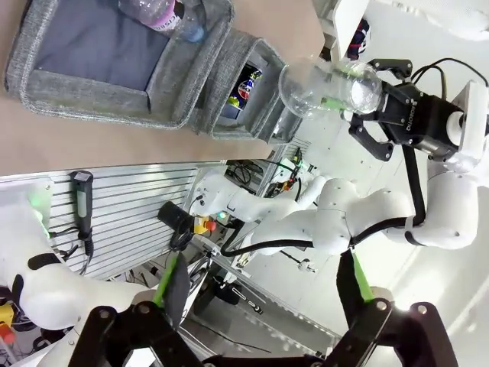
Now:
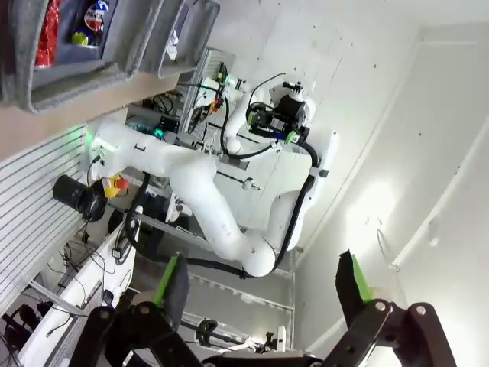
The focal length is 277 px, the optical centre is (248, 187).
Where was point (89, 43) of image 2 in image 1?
[239, 105]
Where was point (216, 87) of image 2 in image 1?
[292, 167]
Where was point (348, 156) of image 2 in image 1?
[402, 250]
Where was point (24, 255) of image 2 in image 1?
[119, 253]
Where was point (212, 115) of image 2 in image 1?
[283, 193]
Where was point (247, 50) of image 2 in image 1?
[320, 140]
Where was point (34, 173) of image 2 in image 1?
[154, 189]
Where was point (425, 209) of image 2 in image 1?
[466, 298]
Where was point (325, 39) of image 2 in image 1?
hidden
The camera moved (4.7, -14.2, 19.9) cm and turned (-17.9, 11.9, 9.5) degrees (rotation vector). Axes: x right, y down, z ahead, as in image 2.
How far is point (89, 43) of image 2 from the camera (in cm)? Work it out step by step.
Same point in image 1: (239, 105)
Lens distortion: too large to triangulate
Depth ≈ 32.3 cm
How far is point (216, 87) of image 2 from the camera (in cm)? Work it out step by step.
Same point in image 1: (292, 167)
Lens distortion: too large to triangulate
Depth ≈ 190.9 cm
